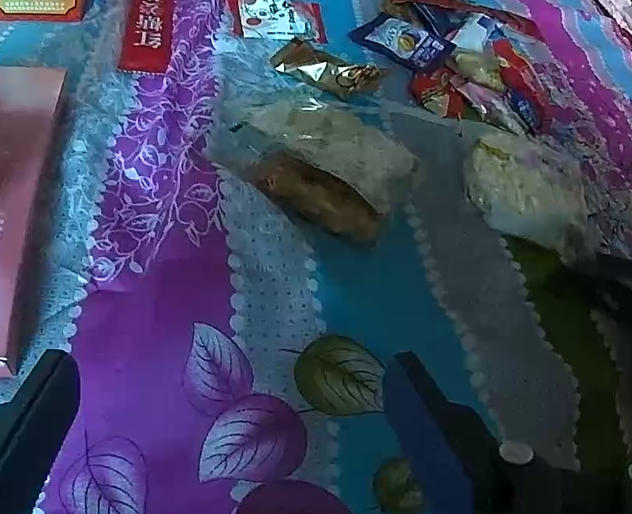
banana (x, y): no banana visible
the white bag at 526,189/point 175,398 closer to camera: point 175,398
point 155,468 depth estimate: 15.7 cm
dist point 610,403 to point 495,416: 8.7 cm
distance from camera to the floral bedsheet at 160,337: 17.5 cm
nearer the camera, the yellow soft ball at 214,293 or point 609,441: not in frame
lens-to-brown bag at 316,166 distance: 23.3 cm
